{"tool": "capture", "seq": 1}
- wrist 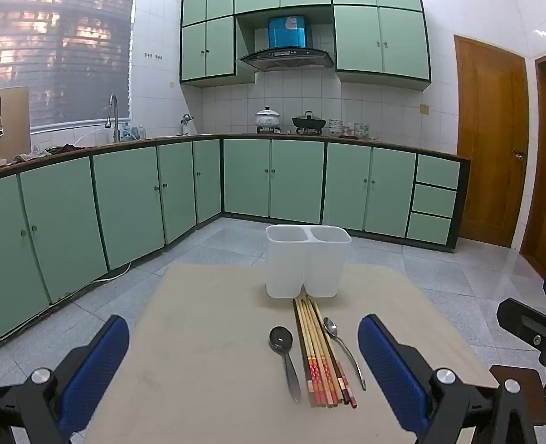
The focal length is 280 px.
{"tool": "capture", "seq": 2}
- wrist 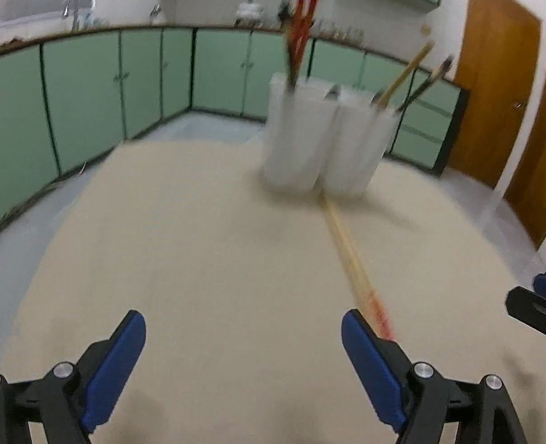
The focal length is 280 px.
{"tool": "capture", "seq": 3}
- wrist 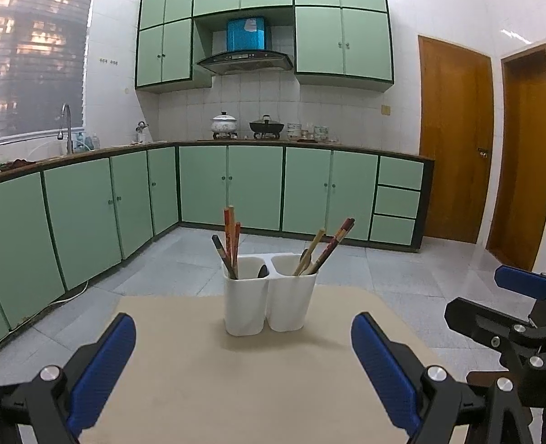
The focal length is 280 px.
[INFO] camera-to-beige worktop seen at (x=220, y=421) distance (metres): 0.279
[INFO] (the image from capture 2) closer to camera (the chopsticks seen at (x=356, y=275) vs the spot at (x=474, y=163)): chopsticks seen at (x=356, y=275)
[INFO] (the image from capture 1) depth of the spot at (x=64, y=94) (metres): 1.363
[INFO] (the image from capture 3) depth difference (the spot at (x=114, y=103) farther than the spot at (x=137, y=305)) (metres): 1.561
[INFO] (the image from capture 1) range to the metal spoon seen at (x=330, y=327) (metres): 0.424
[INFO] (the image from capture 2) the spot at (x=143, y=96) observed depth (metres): 1.512
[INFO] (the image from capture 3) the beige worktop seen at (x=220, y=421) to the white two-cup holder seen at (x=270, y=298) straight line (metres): 0.206
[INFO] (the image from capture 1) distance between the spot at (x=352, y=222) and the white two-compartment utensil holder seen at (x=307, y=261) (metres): 1.854
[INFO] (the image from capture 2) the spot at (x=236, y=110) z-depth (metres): 2.133
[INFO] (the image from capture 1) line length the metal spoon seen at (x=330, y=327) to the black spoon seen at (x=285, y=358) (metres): 0.102
